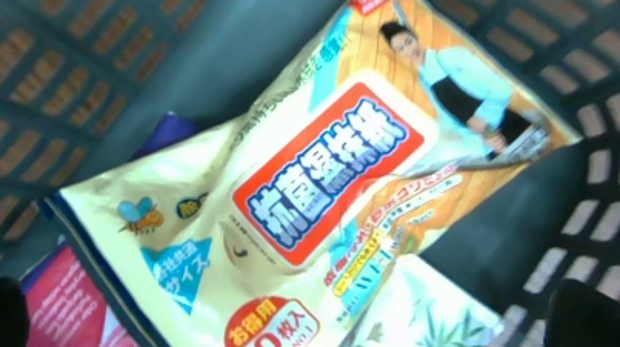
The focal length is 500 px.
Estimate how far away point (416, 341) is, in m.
0.243
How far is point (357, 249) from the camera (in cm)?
22.6
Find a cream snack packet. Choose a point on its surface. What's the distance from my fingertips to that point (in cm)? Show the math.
Where the fingertips would meet: at (273, 306), depth ≈ 9.5 cm
Cream snack packet: at (243, 234), depth ≈ 21.5 cm
Ahead = object depth - fingertip depth = 21.5 - 9.5 = 12.0 cm
Right of the fingertips ≈ -1.4 cm
Down from the fingertips ≈ 1.1 cm
Total distance = √(ahead² + right² + down²) = √(12.0² + (-1.4)² + 1.1²) = 12.1 cm
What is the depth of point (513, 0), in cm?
24.0
